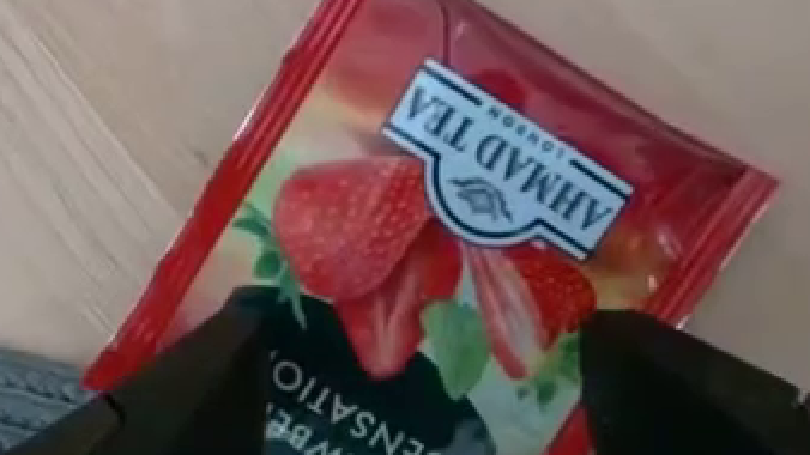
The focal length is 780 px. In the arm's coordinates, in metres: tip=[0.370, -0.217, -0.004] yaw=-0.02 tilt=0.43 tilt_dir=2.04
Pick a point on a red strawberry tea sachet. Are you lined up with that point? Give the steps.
Red strawberry tea sachet: pixel (456, 276)
Going straight down, the gripper lands at: (427, 327)
Offset right in the image ≈ 0.005 m
Offset up in the image ≈ 0.009 m
Image right, in the arm's axes = (cos(yaw), sin(yaw)) = (cos(-0.02), sin(-0.02)) = (1.000, -0.020)
Image up, in the arm's axes = (-sin(yaw), cos(yaw)) = (0.020, 1.000)
Move = offset right × image right + offset up × image up = 0.005 × (1.000, -0.020) + 0.009 × (0.020, 1.000) = (0.005, 0.009) m
Target = tip + move = (0.370, -0.217) + (0.005, 0.009) = (0.375, -0.208) m
Length of the move = √(0.005² + 0.009²) = 0.010 m
Lined up (within 0.02 m)? 0.010 < 0.02, so yes
